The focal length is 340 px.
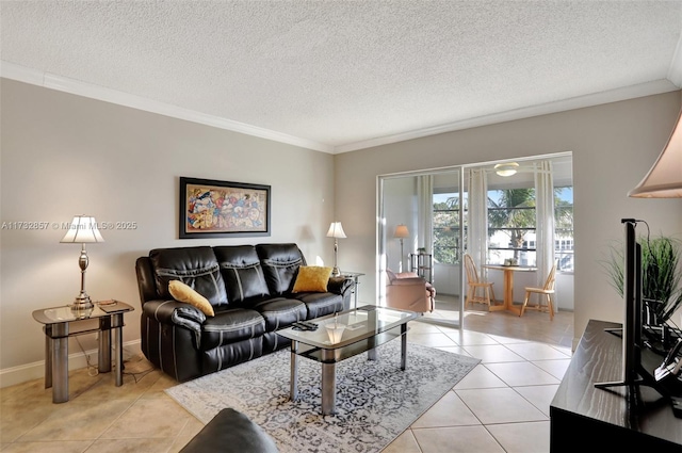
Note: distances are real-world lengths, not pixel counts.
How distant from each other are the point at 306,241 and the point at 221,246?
159 cm

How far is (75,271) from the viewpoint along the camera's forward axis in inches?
126

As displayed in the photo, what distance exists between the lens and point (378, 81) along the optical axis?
3.19 metres

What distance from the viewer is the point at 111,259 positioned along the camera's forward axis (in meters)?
3.40

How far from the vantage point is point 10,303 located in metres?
2.87

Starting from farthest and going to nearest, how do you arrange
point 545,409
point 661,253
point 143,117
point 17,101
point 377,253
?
point 377,253 → point 143,117 → point 17,101 → point 545,409 → point 661,253

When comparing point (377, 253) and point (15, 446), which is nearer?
point (15, 446)

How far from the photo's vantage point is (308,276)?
4.36m

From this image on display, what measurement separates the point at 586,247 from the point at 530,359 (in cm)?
131

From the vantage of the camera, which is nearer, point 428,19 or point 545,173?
point 428,19

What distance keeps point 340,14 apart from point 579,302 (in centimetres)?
362

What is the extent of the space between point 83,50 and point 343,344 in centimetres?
298

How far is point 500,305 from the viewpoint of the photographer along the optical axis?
5.70 m

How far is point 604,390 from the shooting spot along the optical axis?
1156 millimetres

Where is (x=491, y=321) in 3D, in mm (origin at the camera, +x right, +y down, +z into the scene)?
(2168, 1364, 4930)

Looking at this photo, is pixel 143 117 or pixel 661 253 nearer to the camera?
pixel 661 253

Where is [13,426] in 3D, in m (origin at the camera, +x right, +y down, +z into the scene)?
(-2.15, 1.31, 2.25)

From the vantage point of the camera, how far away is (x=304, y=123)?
448cm

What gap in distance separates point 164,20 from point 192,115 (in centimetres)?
184

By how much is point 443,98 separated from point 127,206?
348 centimetres

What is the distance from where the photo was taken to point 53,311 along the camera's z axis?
9.18 feet

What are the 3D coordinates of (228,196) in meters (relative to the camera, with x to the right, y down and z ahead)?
(-1.43, -0.38, 4.36)

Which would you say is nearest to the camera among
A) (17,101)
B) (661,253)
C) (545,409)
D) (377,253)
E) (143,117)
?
(661,253)
